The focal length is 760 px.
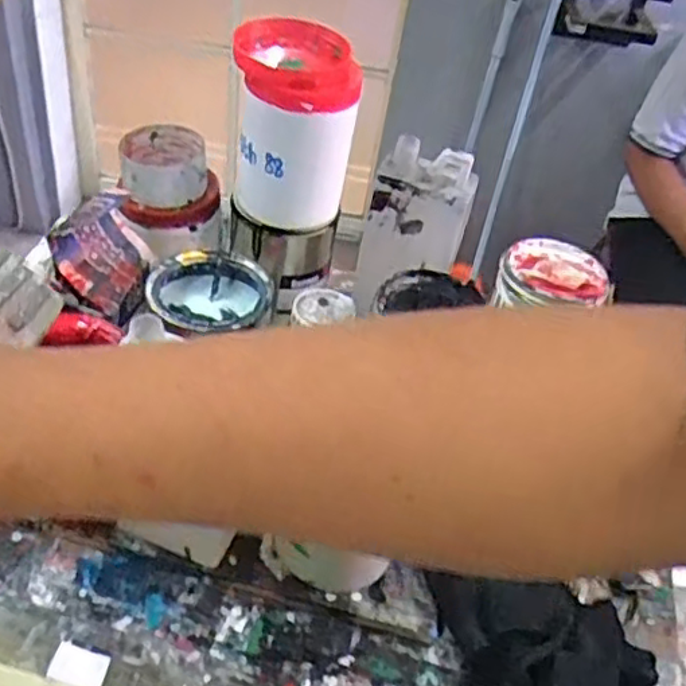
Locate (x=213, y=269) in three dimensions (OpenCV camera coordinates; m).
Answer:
(-0.123, -0.069, 0.712)

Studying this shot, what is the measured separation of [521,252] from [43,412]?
647mm

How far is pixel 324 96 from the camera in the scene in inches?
25.02

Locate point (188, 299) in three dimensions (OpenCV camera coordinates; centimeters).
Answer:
(-14.1, -4.0, 68.7)

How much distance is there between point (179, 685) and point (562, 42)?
1.748 meters

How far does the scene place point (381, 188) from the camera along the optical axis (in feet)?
2.434

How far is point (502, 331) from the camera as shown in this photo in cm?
24.5

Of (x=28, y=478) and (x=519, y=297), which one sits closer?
(x=28, y=478)

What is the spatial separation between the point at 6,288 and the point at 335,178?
458 millimetres

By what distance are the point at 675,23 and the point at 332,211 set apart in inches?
58.68

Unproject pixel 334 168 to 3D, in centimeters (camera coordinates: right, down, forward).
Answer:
(-0.8, -15.8, 69.1)

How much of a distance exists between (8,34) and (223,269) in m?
1.553

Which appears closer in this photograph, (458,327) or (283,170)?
(458,327)

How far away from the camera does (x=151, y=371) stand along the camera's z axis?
211 millimetres

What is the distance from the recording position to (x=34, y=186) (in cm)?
228.3

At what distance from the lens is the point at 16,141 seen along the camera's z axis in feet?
7.080

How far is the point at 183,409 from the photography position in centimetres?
20.9

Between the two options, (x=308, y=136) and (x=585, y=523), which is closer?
(x=585, y=523)

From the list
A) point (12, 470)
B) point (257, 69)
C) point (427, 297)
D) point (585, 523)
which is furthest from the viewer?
point (427, 297)

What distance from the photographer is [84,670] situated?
561 millimetres

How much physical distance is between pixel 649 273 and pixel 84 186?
1780 millimetres

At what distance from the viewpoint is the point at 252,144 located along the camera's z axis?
2.216 ft

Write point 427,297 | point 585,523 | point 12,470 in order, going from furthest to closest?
point 427,297 → point 585,523 → point 12,470
